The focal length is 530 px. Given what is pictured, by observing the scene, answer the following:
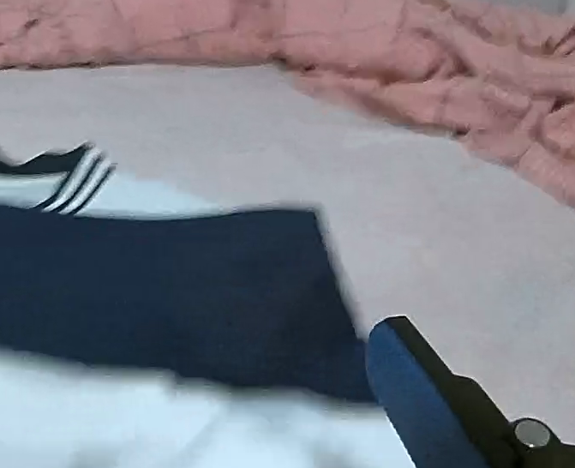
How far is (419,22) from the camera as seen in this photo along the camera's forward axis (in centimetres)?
76.5

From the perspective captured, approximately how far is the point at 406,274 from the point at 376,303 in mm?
49

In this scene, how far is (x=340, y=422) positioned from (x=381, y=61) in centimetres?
62.8

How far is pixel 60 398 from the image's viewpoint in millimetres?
240

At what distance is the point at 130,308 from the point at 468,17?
0.774 metres

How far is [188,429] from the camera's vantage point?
243mm

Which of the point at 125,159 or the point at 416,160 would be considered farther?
the point at 416,160

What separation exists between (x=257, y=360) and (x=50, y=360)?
11.5cm

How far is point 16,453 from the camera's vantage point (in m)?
0.221

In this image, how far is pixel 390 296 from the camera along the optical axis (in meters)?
0.399

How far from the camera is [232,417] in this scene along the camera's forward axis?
0.252 metres

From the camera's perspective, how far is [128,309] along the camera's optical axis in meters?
0.319

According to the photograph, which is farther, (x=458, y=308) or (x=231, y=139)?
(x=231, y=139)

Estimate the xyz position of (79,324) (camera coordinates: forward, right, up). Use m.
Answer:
(0.296, -0.122, -0.057)

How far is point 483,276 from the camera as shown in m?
0.431

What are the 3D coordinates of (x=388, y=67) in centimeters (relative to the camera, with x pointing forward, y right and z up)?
(77.0, 16.2, 24.5)

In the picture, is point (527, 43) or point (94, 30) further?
point (94, 30)
